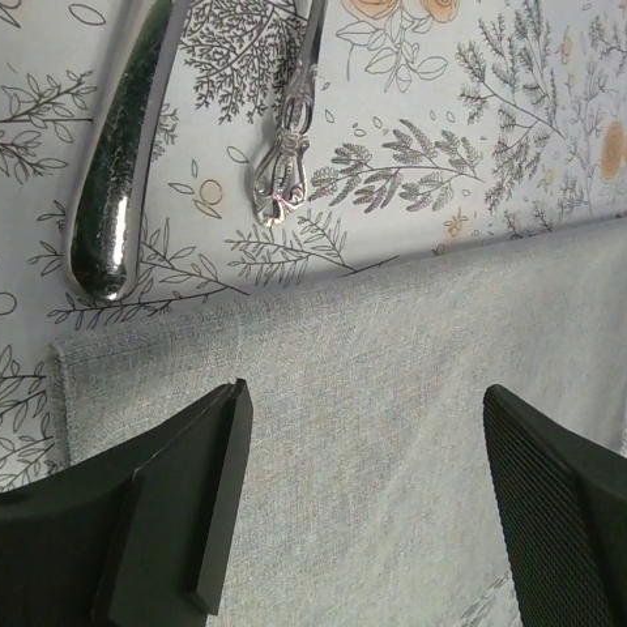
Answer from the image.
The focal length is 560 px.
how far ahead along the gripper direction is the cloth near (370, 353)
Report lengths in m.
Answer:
0.06 meters
